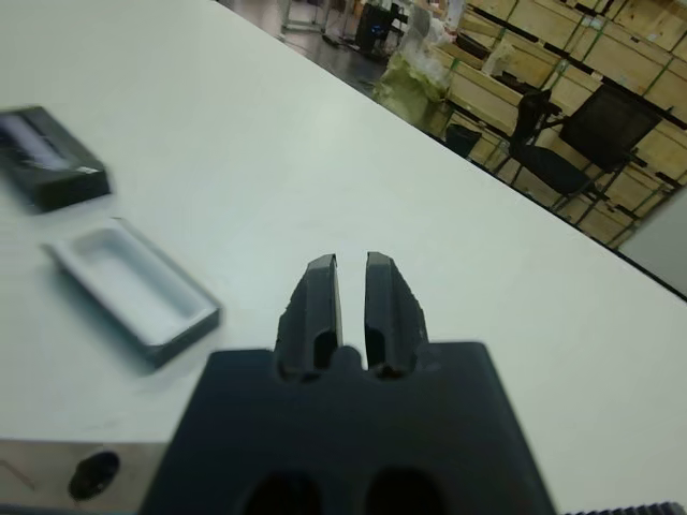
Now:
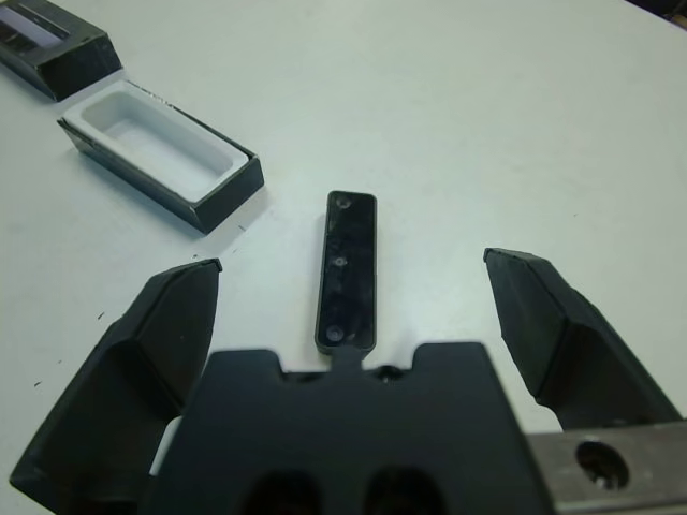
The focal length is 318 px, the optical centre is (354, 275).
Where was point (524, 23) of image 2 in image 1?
[448, 206]
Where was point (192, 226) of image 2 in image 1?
[146, 360]
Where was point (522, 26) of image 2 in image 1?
[446, 209]
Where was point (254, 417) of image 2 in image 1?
on the gripper
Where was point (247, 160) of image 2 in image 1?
[213, 309]
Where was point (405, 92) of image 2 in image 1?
[352, 254]
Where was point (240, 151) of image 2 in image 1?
[209, 300]
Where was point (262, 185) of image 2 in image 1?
[220, 325]
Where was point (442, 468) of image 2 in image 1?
on the gripper
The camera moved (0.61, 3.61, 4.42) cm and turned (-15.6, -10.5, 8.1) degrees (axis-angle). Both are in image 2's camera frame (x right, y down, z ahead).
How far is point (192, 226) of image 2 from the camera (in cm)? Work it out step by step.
In image 1: (146, 360)
Lens distortion: small
Corrected for the turn = (146, 360) rotated by (15.6, 10.5, -8.1) degrees = (234, 289)
Disparity in y = 289 − 226 = 63 px
Pixels from centre = 289 − 275 = 14 px
Depth = (focal length × move down − pixels from centre × move ahead) / disparity = (318 × 3.61 − 14 × 4.42) / 63 = (1147.98 − 61.88) / 63 = 1086.1 / 63 = 17.2 cm
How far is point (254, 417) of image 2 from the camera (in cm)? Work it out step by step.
In image 1: it moves with the camera, so can't triangulate
Estimated depth ≈ 5.0 cm
